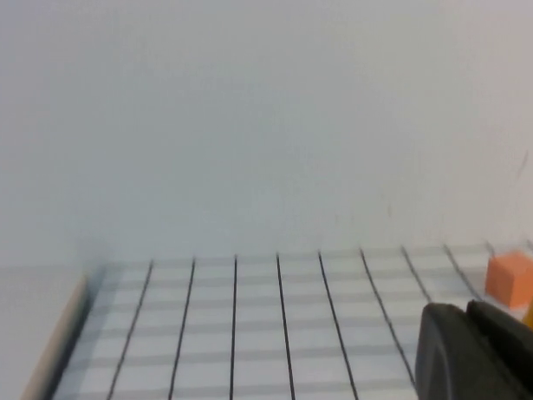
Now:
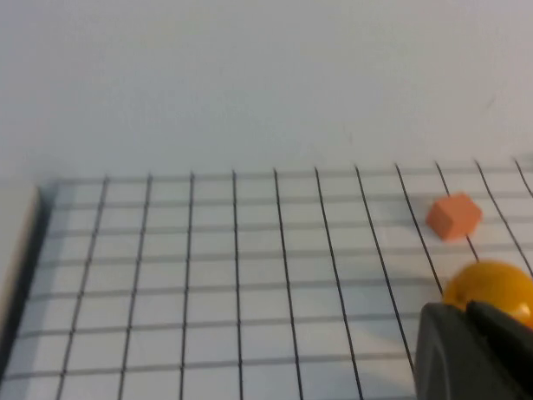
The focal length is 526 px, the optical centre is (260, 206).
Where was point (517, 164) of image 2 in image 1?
out of view
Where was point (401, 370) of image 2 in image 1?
hidden
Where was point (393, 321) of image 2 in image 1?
hidden
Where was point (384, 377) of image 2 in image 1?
hidden
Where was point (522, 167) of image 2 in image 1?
out of view
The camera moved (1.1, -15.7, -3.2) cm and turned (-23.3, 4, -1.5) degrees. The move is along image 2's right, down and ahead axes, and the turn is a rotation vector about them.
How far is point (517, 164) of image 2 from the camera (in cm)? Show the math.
Match in image 1: out of view, so can't triangulate
Estimated depth ≈ 65.6 cm
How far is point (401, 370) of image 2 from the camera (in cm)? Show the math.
Match in image 1: hidden, so can't triangulate
Estimated depth ≈ 47.5 cm
